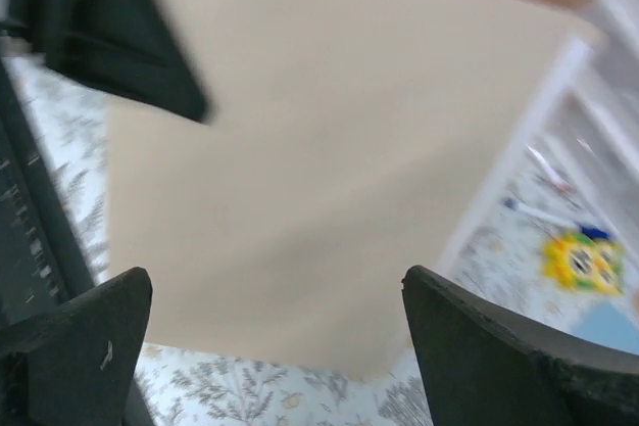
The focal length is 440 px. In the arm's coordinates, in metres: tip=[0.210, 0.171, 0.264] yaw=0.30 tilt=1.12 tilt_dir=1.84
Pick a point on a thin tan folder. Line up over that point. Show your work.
Thin tan folder: at (282, 205)
Spot straight below the gripper: (267, 307)
Gap right in the picture ≈ 0.008 m
Gap up in the picture ≈ 0.059 m
Picture right, in the arm's axes = (cos(yaw), sin(yaw)) = (cos(0.30), sin(0.30)) = (0.955, 0.296)
Picture up, in the arm's axes = (-sin(yaw), cos(yaw)) = (-0.296, 0.955)
Move = gap right × picture right + gap up × picture up = 0.008 × (0.955, 0.296) + 0.059 × (-0.296, 0.955) = (-0.010, 0.059) m
Goal = tip + move = (0.210, 0.171) + (-0.010, 0.059) = (0.200, 0.230) m
Distance to move = √((-0.010)² + 0.059²) = 0.060 m
Lined up before moving (within 0.02 m)? 0.060 ≥ 0.02, so no
